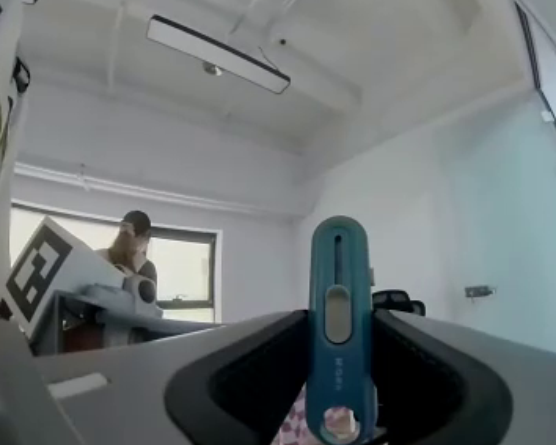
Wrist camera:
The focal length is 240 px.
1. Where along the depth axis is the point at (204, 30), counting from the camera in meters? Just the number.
1.8
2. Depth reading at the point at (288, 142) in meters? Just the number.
3.5
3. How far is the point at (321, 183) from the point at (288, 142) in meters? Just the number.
1.0
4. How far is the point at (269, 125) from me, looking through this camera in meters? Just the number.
3.3
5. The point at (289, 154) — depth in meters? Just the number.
3.5
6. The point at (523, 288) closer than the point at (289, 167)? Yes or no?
yes
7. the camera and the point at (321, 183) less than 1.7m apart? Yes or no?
no
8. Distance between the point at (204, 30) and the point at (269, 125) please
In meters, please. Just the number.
1.7
